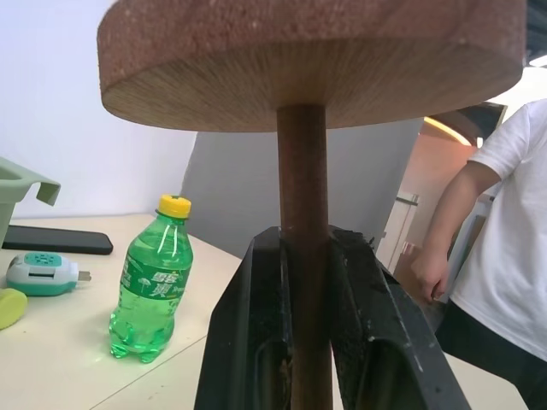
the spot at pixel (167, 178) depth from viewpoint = 857 mm
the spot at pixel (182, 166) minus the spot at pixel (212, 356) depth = 835 mm
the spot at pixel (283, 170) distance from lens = 85 mm
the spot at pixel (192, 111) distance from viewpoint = 90 mm
